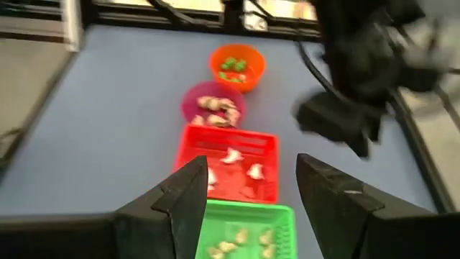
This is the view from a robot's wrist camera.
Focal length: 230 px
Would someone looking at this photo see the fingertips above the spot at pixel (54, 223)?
Yes.
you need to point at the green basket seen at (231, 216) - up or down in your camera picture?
Camera frame says down.
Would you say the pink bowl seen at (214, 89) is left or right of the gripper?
Going by the photo, left.
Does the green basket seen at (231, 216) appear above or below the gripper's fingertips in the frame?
In the frame, the green basket seen at (231, 216) is below the gripper's fingertips.
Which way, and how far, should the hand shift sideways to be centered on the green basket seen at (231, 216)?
1.0 centimetres left.
